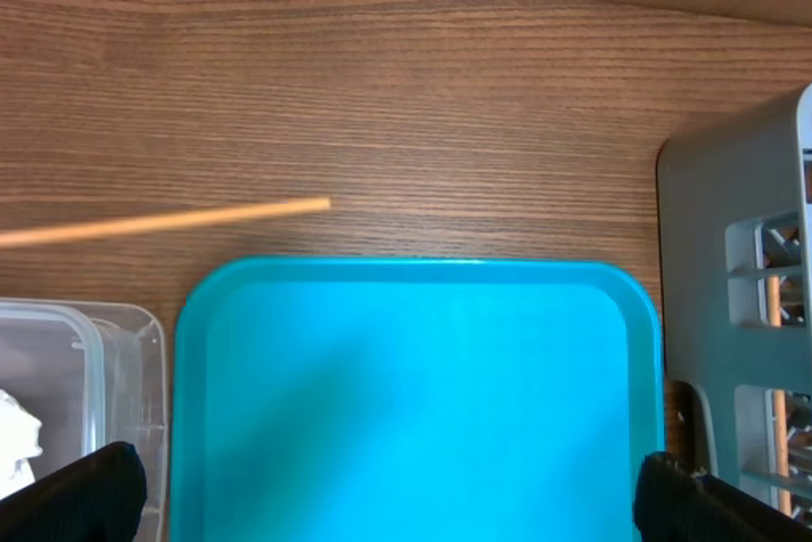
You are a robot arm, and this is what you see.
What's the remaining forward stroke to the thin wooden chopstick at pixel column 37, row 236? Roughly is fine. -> 0.21 meters
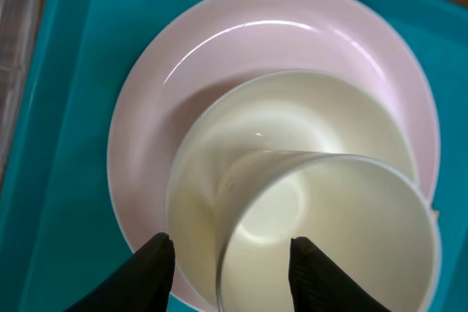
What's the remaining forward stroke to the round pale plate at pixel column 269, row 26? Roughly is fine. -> 0.11 meters
